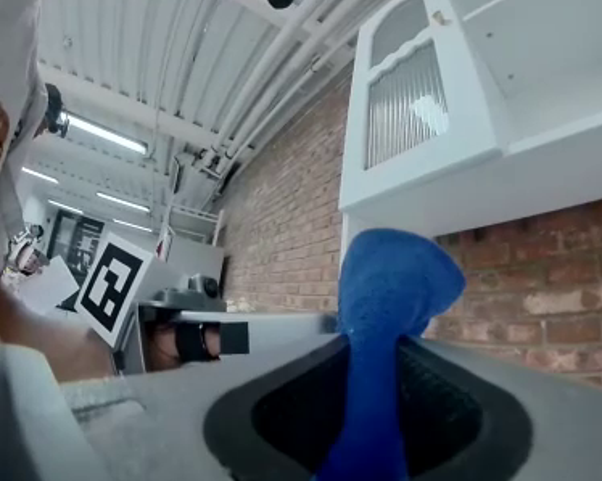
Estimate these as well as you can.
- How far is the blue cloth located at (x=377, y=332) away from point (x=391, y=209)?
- 35 centimeters
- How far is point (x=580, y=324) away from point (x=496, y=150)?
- 40 centimeters
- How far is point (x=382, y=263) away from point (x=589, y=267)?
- 50 centimeters
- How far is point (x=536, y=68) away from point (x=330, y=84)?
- 141 centimeters
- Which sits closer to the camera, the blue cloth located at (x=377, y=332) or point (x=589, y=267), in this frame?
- The blue cloth located at (x=377, y=332)
